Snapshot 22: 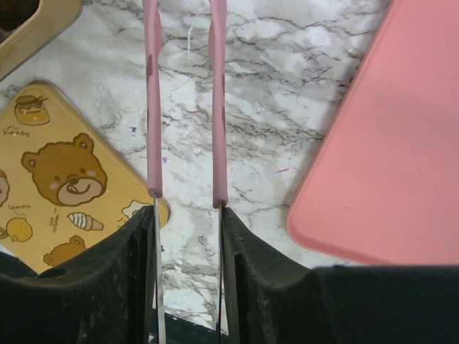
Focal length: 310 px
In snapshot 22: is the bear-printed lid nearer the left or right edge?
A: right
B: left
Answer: B
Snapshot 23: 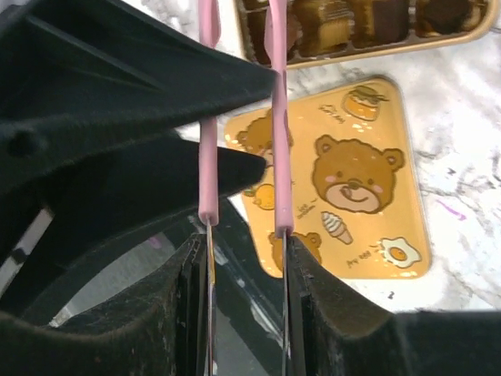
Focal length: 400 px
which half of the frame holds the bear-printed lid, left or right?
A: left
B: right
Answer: B
